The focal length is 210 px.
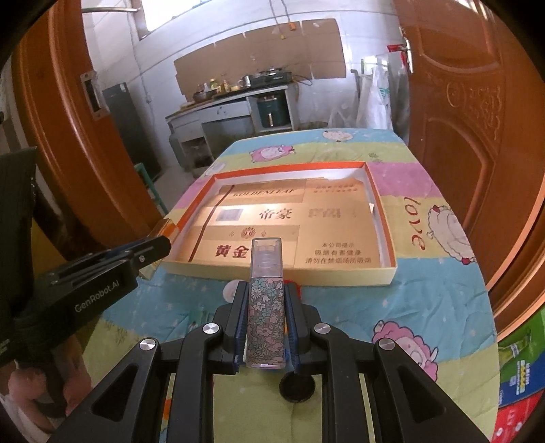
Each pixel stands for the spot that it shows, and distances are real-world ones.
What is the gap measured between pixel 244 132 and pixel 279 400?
2.136 m

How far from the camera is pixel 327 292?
209 millimetres

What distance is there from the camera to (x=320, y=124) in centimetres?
175.0

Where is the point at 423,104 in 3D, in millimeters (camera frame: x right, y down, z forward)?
(654, -547, 580)

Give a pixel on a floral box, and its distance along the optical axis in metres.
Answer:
(266, 317), 0.105 metres

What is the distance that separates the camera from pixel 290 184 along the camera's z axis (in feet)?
1.224

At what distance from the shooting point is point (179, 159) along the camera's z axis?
2245mm

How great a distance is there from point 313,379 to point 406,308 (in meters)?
0.116

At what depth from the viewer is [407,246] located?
223mm

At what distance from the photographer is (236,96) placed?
1413 mm

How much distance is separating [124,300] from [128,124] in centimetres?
274.1

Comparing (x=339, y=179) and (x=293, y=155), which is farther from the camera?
(x=293, y=155)

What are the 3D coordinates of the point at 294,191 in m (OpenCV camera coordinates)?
(0.044, -0.072, 0.353)

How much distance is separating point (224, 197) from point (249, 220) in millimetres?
101

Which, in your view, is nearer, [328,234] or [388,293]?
[388,293]

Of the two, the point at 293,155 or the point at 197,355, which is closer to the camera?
the point at 197,355

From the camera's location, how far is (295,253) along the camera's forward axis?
0.840 ft

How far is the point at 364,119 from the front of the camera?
3.991ft
